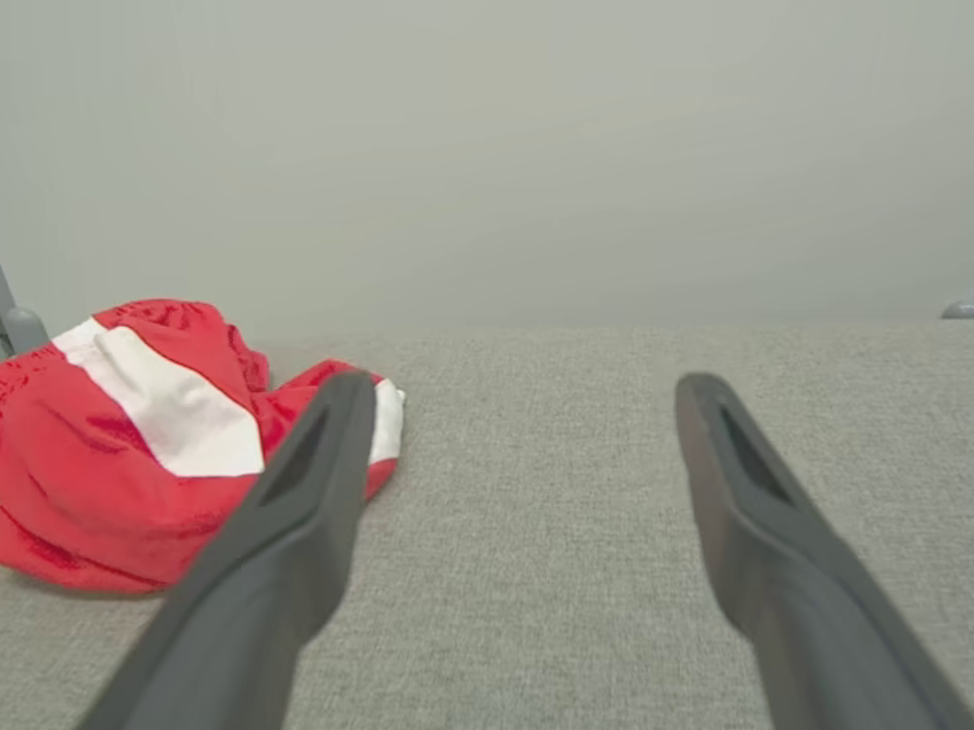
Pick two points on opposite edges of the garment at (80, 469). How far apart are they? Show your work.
Physical size ≈ 13.7 cm
Endpoints: (4, 563), (213, 307)
Apparent size = √((213 - 4)² + (563 - 307)²) = 330 px
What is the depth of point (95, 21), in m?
0.681
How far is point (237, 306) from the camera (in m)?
0.806
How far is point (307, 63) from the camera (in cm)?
67.7
